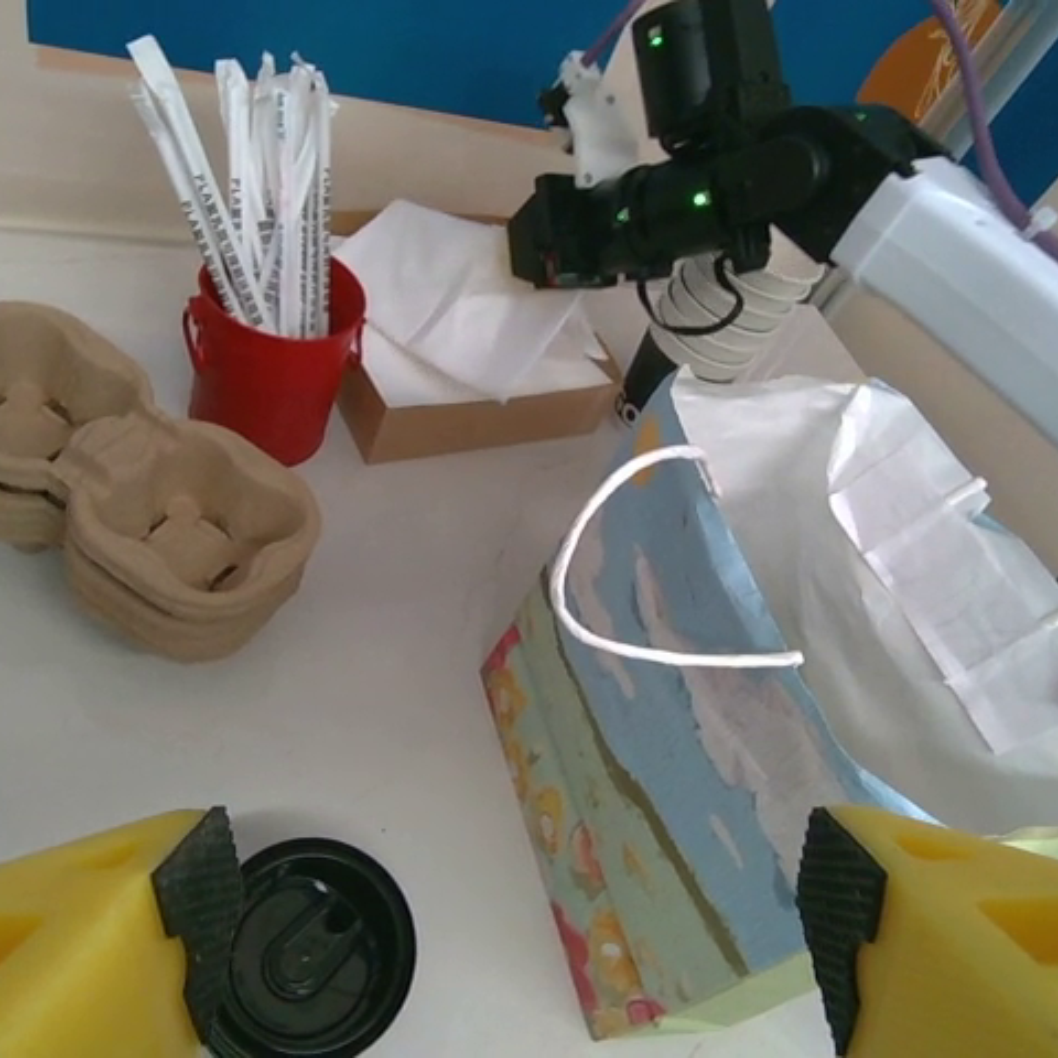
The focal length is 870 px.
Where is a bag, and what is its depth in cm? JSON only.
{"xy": [825, 633], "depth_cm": 42.0}
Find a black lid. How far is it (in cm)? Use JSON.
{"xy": [327, 937], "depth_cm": 37.1}
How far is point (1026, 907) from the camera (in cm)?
7.0
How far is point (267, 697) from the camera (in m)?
0.47
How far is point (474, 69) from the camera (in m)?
0.66
